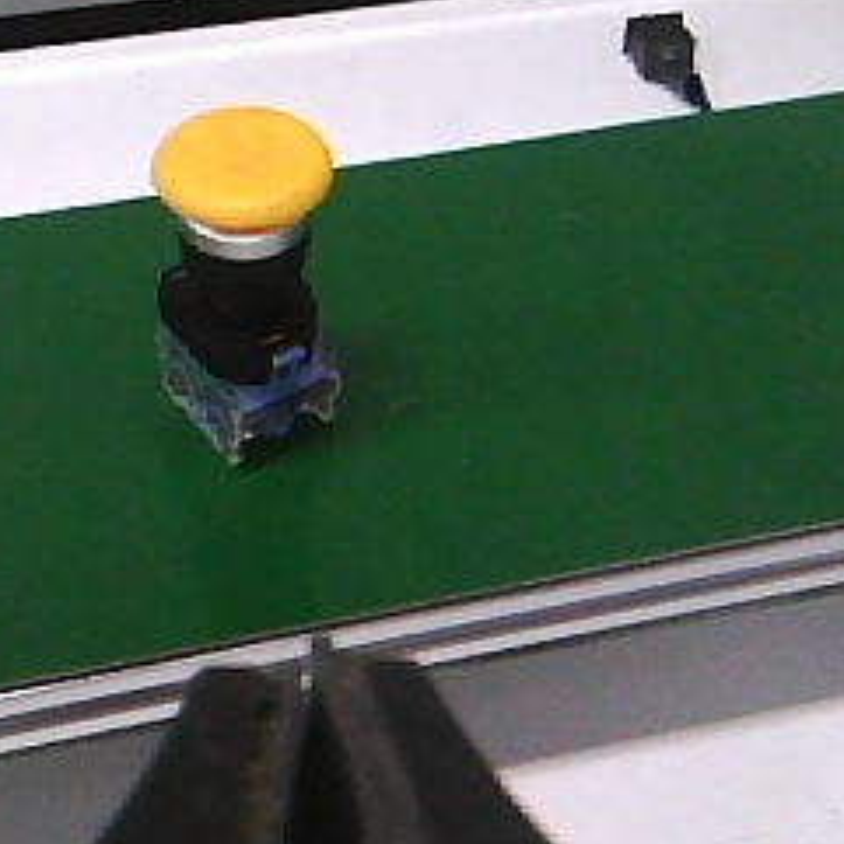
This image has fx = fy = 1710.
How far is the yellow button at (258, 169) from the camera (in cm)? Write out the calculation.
Physical size ≈ 3.6 cm
Edge pixels: (152, 169), (330, 169)
Size in pixels = 330 − 152 = 178 px
Distance = focal length × physical size / size in pixels = 1710 × 3.6 / 178 = 34.6 cm
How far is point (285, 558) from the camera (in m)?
0.376
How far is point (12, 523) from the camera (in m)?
0.382
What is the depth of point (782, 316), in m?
0.432
